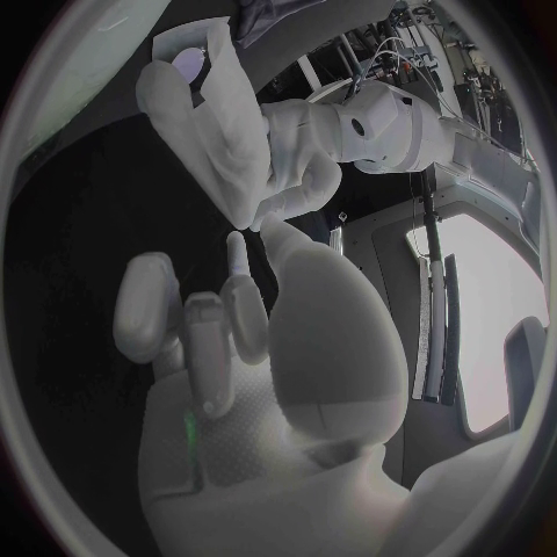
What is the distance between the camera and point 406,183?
1812mm

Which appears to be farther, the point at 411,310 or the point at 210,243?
the point at 411,310

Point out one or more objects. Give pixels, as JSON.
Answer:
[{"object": "mask", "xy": [222, 129]}]

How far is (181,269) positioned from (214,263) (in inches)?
6.06

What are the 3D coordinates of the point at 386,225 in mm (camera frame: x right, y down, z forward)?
(1660, -613, 1897)

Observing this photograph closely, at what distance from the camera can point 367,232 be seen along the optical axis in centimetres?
204.7

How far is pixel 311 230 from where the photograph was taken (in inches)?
68.19

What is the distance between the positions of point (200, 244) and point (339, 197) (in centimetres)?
235.1

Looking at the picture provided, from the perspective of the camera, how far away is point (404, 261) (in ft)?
4.66

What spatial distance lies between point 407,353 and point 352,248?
4.489 ft

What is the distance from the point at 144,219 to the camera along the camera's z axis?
398 millimetres

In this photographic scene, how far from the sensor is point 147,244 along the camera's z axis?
0.41 meters

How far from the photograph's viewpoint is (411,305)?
112.5 cm

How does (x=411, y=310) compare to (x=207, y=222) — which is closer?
(x=207, y=222)

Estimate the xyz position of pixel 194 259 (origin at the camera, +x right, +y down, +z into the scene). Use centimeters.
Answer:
(-30.9, -5.7, 55.8)

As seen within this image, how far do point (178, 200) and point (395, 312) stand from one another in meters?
1.74

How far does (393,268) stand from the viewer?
146.1 cm

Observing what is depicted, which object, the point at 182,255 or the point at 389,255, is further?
the point at 389,255
